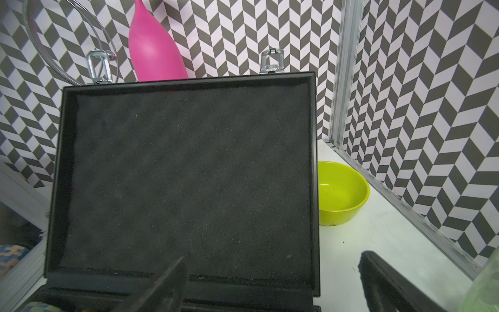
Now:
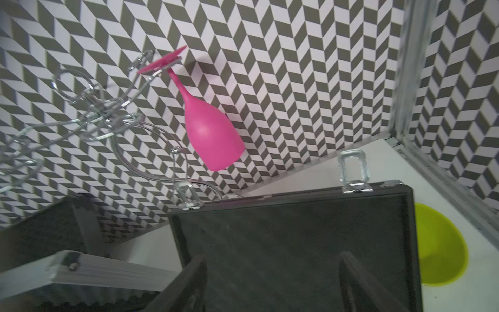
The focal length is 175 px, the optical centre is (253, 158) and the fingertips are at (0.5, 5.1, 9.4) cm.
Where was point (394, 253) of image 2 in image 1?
[299, 142]
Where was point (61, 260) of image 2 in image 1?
out of view
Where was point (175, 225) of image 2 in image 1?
[68, 107]
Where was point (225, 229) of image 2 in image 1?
[133, 119]
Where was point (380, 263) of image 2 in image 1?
[285, 153]
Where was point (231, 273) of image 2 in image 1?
[122, 176]
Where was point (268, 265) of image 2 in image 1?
[171, 163]
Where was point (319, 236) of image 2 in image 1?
[232, 123]
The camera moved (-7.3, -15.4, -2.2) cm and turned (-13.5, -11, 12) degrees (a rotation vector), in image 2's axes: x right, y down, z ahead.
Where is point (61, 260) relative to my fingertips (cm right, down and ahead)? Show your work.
Match in image 1: out of view, so can't triangulate
Depth ≈ 20.1 cm
Right of the camera ≈ -22.1 cm
Down from the camera ≈ 10.9 cm
Offset = (right, down, depth) − fingertips = (-22.1, 10.9, 20.1) − (0.5, 5.1, 9.4) = (-22.6, 5.8, 10.7) cm
Between the fingers? no
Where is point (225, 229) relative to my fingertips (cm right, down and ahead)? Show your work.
Match in image 1: (133, 119)
Lens distortion: small
Corrected for the turn = (133, 119) rotated by (13.5, 11, -12) degrees = (162, 102)
Disparity in y = 102 − 229 = -127 px
Pixels from centre = 102 − 158 = -56 px
Depth = (focal length × move down − pixels from centre × move ahead) ÷ disparity = (175 × (-15.4) − (-56) × (-2.2)) ÷ (-127) = (-2695 − 123.2) ÷ (-127) = -2818.2 ÷ (-127) = 22.2 cm
Right of the camera ≈ -3.4 cm
Down from the camera ≈ 8.4 cm
Offset = (right, down, depth) − fingertips = (-3.4, 8.4, 22.2) − (0.5, 5.1, 9.4) = (-3.9, 3.3, 12.8) cm
Between the fingers? no
